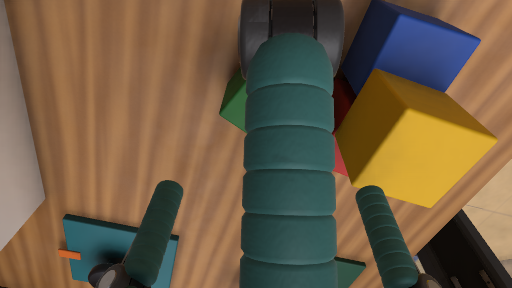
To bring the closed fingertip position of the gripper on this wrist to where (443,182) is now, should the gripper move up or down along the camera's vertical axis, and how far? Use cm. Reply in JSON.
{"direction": "down", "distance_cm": 2.1}

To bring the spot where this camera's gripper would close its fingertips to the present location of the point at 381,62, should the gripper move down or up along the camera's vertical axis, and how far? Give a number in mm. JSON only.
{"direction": "up", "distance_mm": 52}

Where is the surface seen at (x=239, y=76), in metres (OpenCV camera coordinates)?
(-0.012, -0.051, 0.221)

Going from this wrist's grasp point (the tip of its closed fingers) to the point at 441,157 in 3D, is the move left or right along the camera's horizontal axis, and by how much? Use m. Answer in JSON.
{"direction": "right", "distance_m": 0.092}

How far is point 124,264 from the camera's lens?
0.11m

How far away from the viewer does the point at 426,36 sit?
6.82 inches

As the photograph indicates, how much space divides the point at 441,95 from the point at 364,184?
7.7 cm

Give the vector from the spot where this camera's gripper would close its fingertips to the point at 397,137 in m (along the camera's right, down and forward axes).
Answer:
(0.066, -0.004, 0.019)

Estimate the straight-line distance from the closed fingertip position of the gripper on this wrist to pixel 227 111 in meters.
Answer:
0.08

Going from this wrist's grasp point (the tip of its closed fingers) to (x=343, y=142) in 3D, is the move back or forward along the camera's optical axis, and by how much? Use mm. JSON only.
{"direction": "forward", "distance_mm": 65}

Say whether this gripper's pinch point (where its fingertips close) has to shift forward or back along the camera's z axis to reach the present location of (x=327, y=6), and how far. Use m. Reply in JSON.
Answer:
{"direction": "back", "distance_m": 0.087}

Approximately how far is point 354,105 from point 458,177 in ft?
0.24

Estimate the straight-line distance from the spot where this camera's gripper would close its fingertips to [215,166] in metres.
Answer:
0.18

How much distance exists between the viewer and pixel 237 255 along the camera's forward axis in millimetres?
398

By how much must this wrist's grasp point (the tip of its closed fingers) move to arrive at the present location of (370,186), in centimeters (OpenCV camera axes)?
(4.9, 2.0, 1.1)

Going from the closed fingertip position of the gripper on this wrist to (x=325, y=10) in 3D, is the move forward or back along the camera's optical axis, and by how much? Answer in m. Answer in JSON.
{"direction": "back", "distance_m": 0.087}

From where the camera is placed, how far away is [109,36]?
234mm

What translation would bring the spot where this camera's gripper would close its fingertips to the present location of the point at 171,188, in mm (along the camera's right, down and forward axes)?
(-48, 21, 11)

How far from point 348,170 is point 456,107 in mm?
72

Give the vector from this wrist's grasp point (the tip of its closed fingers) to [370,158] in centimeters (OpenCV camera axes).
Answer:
(5.5, 0.7, 2.8)
